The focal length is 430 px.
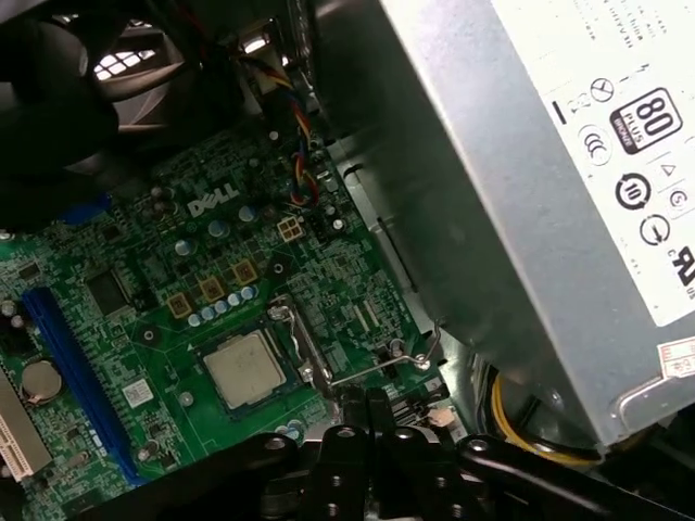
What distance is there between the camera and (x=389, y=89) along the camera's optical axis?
0.100 m

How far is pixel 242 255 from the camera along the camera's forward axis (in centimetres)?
22.0

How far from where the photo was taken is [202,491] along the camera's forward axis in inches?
3.44

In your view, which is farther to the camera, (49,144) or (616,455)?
(616,455)

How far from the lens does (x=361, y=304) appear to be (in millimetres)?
222

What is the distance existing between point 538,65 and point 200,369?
0.201m

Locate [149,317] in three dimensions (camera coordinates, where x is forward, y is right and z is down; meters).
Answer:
(0.220, -0.101, 0.025)

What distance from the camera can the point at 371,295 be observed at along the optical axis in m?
0.221

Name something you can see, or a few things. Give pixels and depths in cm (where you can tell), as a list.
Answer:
- thin wire socket lever (369, 371)
- grey power-supply box (543, 163): 7.8 cm

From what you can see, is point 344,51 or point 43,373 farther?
point 43,373

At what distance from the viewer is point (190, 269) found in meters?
0.219

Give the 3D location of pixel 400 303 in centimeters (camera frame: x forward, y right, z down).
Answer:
(22.2, 2.8, 1.8)

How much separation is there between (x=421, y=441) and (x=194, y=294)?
0.151m

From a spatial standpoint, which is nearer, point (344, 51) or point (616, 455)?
point (344, 51)

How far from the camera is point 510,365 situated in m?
0.117

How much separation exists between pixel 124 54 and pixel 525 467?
18.0 cm

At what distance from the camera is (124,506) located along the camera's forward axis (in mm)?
82

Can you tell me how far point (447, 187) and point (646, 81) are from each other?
0.131ft
